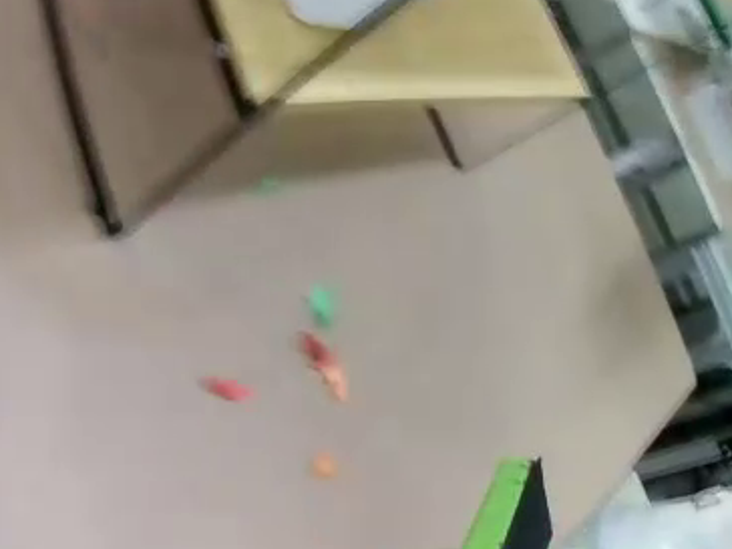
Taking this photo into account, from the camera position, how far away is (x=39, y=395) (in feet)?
1.458

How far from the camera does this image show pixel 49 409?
447 millimetres

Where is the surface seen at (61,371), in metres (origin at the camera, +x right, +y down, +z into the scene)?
(-0.212, 0.065, 0.470)

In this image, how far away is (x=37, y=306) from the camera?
0.473 metres

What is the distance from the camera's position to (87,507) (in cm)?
43.7

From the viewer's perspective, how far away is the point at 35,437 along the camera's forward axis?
0.426 m

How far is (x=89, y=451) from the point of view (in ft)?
1.514

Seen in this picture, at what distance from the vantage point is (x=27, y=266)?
1.566 ft

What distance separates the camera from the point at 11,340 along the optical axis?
442 mm

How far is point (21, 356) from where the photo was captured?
0.443m
